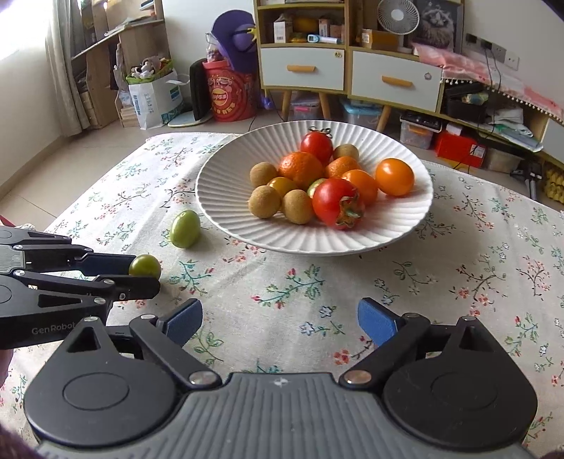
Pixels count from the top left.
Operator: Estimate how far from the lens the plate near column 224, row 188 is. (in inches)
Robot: ~9.0 in.
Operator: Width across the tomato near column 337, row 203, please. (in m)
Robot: ~0.038 m.
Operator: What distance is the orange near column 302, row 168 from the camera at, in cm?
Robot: ~22.2 cm.
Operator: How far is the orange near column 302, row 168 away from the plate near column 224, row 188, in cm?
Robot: ~7.1 cm.
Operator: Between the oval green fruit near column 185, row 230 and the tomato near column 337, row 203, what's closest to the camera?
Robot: The tomato.
